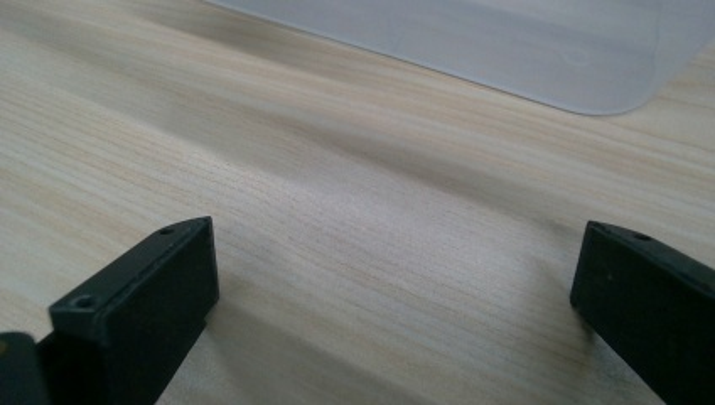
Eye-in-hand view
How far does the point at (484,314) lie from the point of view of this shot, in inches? ~3.8 in
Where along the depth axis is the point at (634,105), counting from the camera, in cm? ~12.9 cm
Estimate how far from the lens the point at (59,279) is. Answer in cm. ~10.1 cm
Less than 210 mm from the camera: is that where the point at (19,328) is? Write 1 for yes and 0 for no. 1
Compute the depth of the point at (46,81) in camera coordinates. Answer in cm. ~13.4 cm
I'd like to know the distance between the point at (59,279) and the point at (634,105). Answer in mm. ~192 mm
